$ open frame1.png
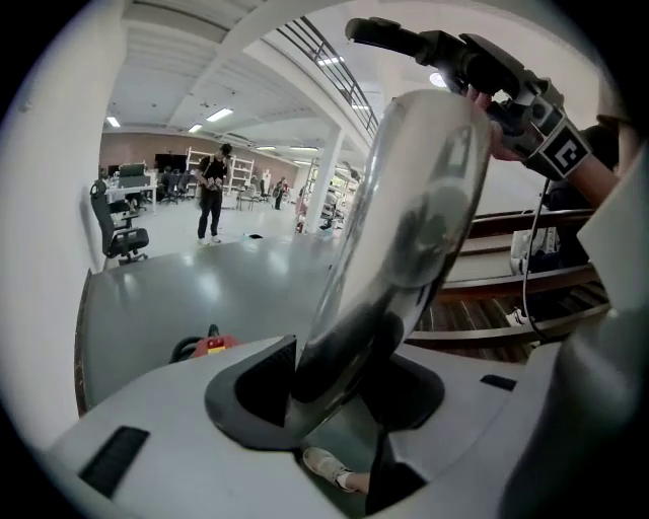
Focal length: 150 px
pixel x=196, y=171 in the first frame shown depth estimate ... 7 ft
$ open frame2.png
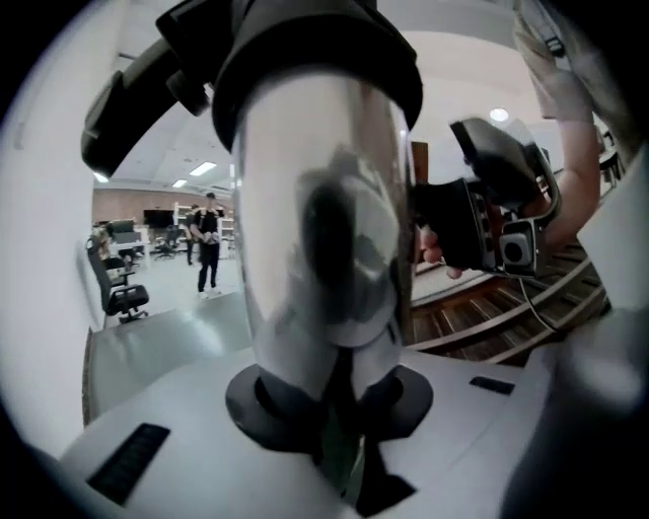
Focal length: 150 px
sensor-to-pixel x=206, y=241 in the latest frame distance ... 7 ft
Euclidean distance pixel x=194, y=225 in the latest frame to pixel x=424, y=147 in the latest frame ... 10 ft
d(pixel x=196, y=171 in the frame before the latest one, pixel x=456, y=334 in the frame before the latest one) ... 12 ft
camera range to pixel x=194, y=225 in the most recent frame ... 7 ft
